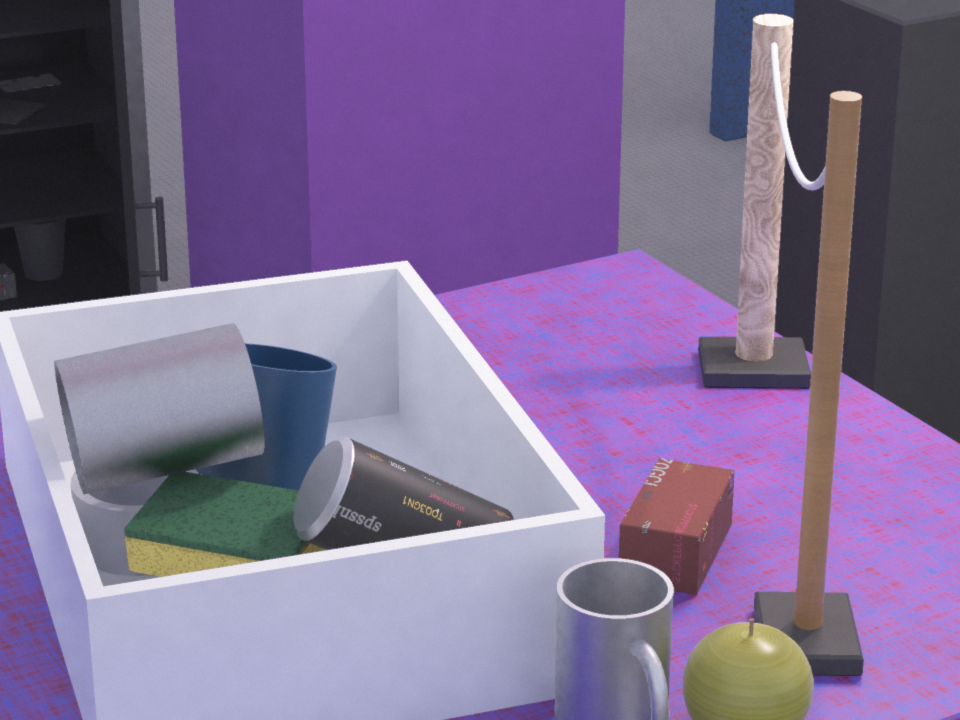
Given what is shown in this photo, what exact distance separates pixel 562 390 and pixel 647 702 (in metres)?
0.494

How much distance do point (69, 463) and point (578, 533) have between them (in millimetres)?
467

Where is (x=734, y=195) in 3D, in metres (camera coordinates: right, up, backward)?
(0.461, 0.298, -4.140)

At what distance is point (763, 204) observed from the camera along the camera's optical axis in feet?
5.580

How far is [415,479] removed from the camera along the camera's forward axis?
1.349 m

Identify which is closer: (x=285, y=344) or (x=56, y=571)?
(x=56, y=571)

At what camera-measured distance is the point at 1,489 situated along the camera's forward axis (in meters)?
1.600

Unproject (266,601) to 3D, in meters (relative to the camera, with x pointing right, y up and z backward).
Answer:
(-0.119, -0.134, -1.272)

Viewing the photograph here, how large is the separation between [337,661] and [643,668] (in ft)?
0.591

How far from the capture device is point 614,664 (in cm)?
126.3

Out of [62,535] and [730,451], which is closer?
[62,535]

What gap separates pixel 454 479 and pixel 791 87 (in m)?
1.426

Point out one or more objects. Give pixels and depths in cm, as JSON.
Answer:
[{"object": "sponge", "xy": [212, 526], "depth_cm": 136.8}, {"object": "box", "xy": [679, 521], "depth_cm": 147.1}]

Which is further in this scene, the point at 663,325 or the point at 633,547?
the point at 663,325

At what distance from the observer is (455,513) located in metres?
1.351

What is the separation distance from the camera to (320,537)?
4.366ft

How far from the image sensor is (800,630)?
4.608 feet

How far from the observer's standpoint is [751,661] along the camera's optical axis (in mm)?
1282
